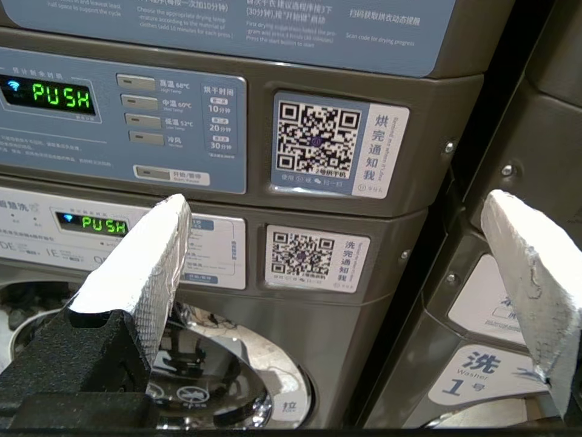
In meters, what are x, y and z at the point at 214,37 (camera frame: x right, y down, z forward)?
(-0.050, -0.118, 0.258)

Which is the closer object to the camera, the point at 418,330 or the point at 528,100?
the point at 528,100

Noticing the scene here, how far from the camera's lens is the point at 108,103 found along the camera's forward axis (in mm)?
297

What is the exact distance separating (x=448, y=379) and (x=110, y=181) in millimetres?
444

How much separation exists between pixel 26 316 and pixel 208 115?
0.442m

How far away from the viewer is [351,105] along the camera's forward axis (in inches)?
11.23

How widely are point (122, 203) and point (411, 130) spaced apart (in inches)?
10.32

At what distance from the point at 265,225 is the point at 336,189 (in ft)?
0.254

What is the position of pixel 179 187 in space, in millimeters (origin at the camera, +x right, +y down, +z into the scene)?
(-96, -26, 343)

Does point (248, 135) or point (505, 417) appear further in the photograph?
point (505, 417)

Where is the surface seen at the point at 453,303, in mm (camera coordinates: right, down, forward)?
(173, 91, 413)

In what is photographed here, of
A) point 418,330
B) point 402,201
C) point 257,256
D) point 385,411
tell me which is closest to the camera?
point 402,201

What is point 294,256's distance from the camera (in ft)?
1.313

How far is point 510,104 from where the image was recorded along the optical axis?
298mm

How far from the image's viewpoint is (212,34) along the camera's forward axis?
0.257m

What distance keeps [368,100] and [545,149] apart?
0.136m

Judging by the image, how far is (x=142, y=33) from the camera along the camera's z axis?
26.1cm

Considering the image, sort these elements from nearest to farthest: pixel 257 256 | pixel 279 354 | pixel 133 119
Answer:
pixel 133 119, pixel 257 256, pixel 279 354

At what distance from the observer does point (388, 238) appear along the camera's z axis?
0.378m

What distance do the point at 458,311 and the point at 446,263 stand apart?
0.187ft

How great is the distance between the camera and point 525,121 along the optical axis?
28.4 centimetres

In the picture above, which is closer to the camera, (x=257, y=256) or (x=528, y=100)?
(x=528, y=100)

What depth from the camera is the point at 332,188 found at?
33.8 cm
